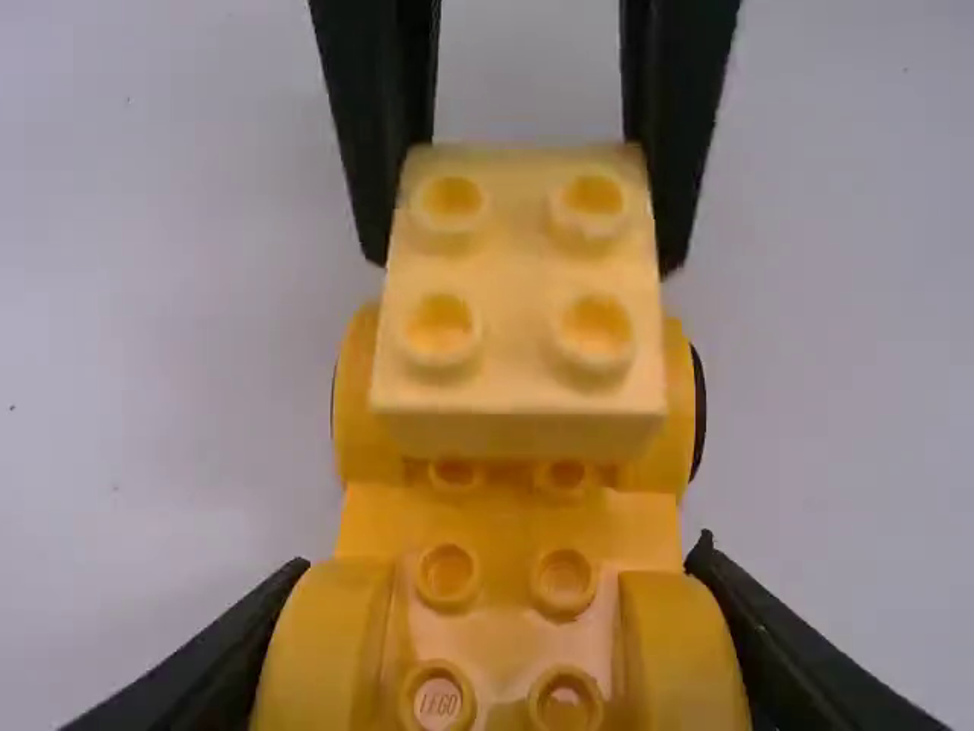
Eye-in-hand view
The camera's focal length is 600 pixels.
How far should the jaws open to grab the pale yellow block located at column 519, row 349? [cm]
3.1 cm
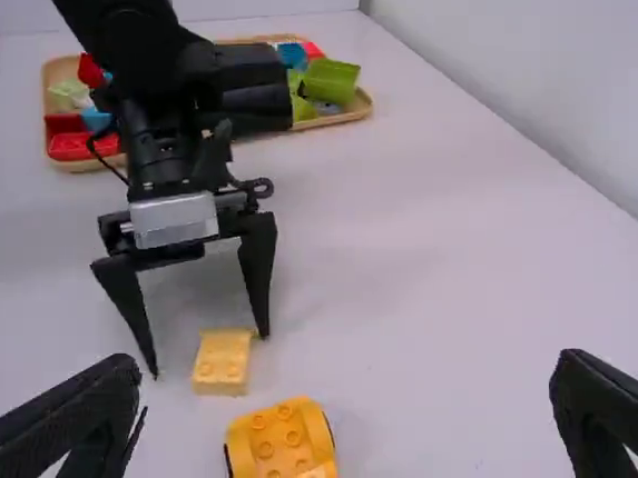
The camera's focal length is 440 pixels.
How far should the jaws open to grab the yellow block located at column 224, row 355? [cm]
3.3 cm
